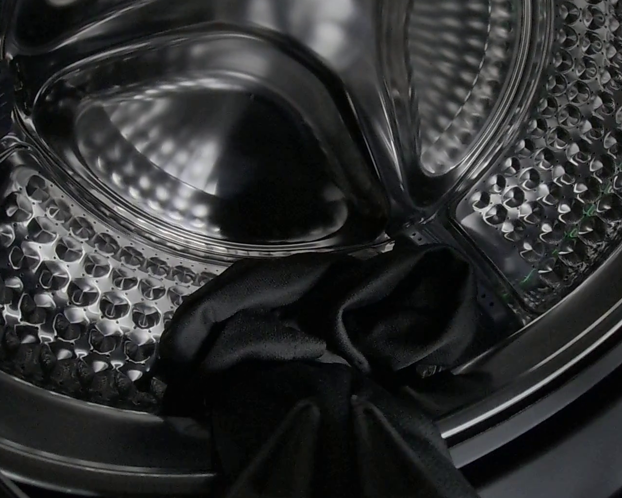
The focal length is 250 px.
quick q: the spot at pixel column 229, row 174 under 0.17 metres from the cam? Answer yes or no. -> no
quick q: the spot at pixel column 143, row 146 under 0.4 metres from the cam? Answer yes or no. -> yes
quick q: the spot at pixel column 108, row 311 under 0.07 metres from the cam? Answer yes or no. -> no
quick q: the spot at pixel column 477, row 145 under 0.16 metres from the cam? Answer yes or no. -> no
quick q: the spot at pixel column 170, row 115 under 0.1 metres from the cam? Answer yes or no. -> no
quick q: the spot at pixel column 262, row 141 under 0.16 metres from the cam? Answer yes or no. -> no
